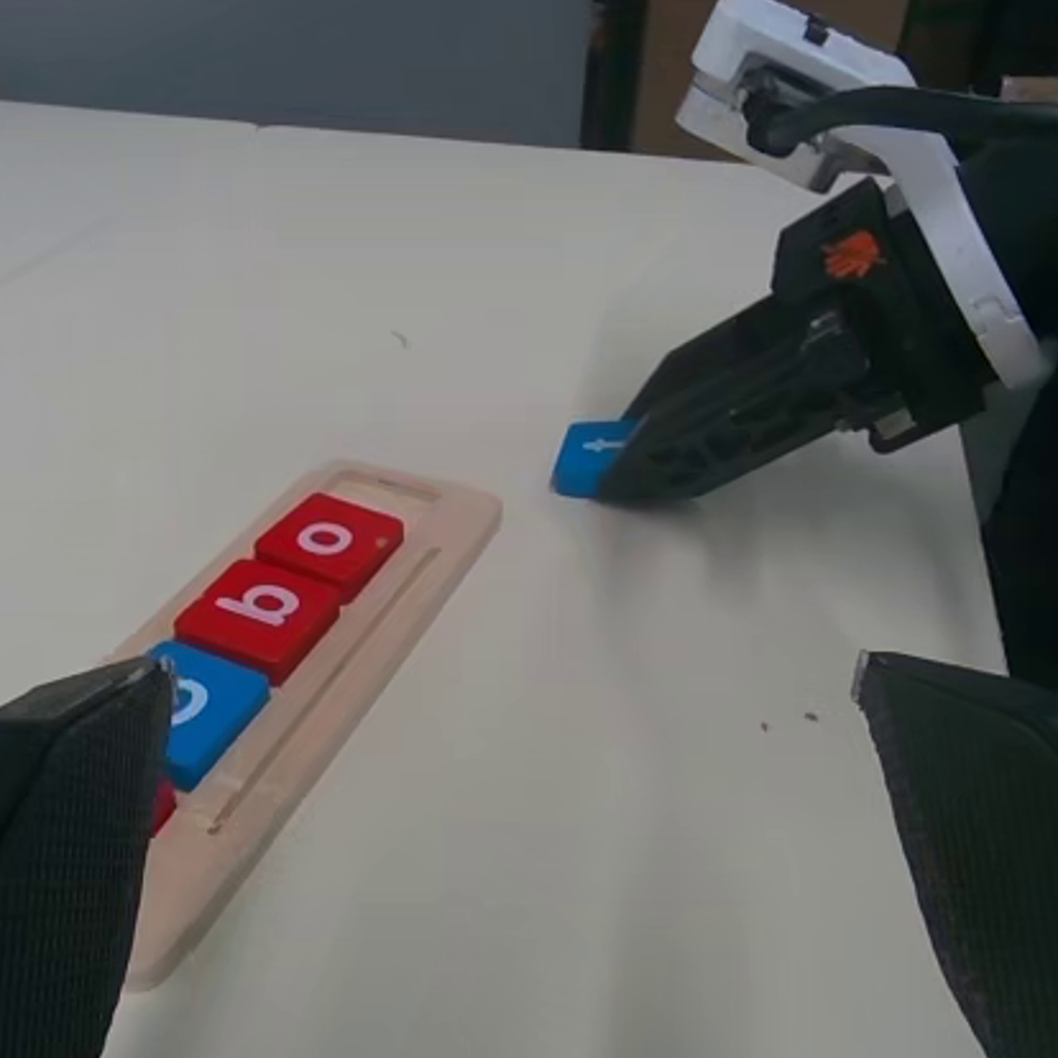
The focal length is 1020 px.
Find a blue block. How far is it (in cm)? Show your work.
Pixel: (594, 445)
Edge pixels: (564, 493), (605, 422)
Size in the image = sqrt((605 - 564)**2 + (493 - 422)**2) = 82 px
Physical size ~ 2.4 cm
Depth = focal length * physical size / size in the image = 1020 * 2.4 / 82 = 29.9 cm
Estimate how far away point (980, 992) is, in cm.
8.2
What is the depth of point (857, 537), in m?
0.289
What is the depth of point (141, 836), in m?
0.095
